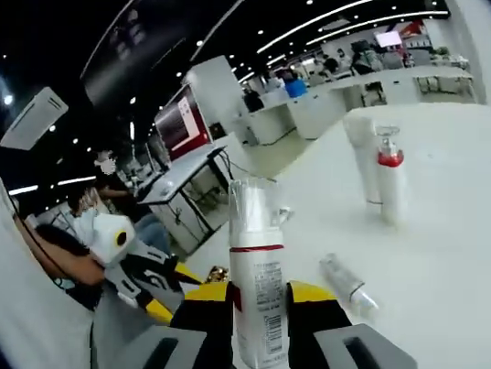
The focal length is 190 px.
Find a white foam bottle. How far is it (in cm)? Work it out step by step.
Position in the image: (258, 284)
Edge pixels: (230, 275), (282, 272)
Size in pixels = √((282 - 230)² + (275 - 272)²) = 52 px
True size ≈ 2.9 cm
Distance from the camera = focal length · true size / size in pixels = 190 · 2.9 / 52 = 10.6 cm
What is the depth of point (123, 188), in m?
1.828
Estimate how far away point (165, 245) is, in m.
1.453
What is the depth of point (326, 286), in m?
0.262
